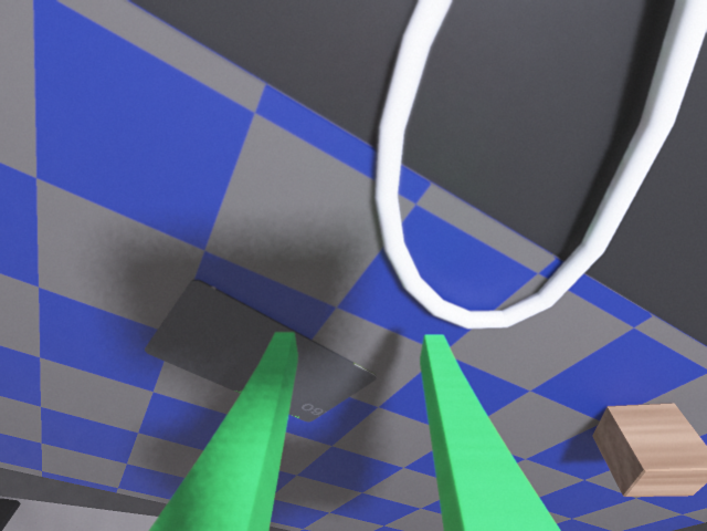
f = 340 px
Where along the depth axis is the card at pixel (238, 344), counting from the camera (cm)? Roughly is fine.
14 cm
dist the cube at pixel (652, 450) to the surface at (608, 49) (cm)? Roughly is fine.
15 cm
How far is the card at pixel (238, 344) away from the surface at (66, 467) (cm)? Roughly is fine.
20 cm
